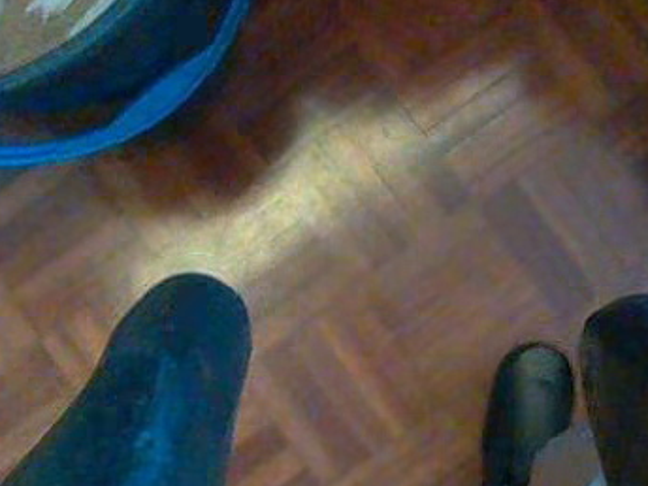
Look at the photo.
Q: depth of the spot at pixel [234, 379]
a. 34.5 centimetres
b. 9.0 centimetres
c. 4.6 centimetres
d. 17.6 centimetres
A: b
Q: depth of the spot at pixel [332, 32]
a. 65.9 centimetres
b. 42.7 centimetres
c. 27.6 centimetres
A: a
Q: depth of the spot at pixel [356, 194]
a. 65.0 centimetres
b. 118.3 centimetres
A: a
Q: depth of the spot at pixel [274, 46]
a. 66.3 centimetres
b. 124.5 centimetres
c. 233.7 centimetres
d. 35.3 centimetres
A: a
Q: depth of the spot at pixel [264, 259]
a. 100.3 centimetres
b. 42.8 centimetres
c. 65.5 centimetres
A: c
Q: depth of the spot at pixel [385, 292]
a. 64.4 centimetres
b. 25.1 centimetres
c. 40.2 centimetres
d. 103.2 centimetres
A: a
